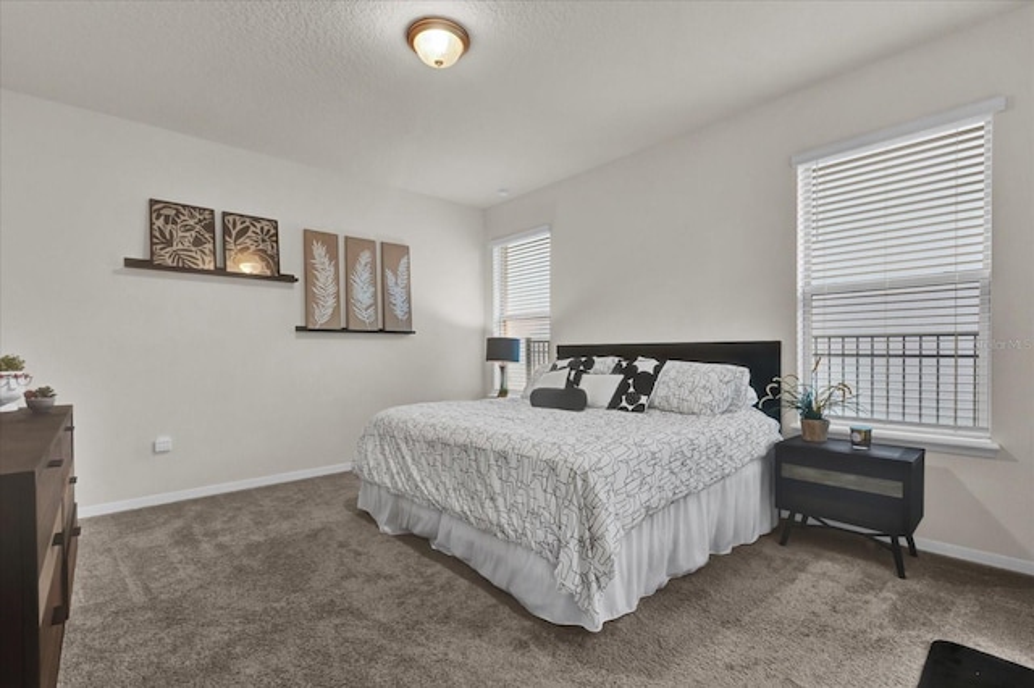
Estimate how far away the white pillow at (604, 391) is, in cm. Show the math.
Endpoints: (579, 385), (621, 385)
Physical size ≈ 27.9 cm
Size in pixels = 621 - 579 = 42 px
Focal length ≈ 500 px
Distance = focal length × physical size / size in pixels = 500 × 27.9 / 42 = 332.1 cm
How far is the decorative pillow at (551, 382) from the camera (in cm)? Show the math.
Endpoints: (530, 393), (569, 369)
Physical size ≈ 33.2 cm
Size in pixels = √((569 - 530)² + (393 - 369)²) = 46 px
Distance = focal length × physical size / size in pixels = 500 × 33.2 / 46 = 360.9 cm
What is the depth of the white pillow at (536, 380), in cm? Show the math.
Endpoints: (545, 363), (527, 401)
Physical size ≈ 32.9 cm
Size in pixels = √((545 - 527)² + (401 - 363)²) = 42 px
Distance = focal length × physical size / size in pixels = 500 × 32.9 / 42 = 391.7 cm
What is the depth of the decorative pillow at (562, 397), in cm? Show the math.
Endpoints: (529, 399), (587, 399)
Physical size ≈ 38.0 cm
Size in pixels = 587 - 529 = 58 px
Distance = focal length × physical size / size in pixels = 500 × 38.0 / 58 = 327.6 cm
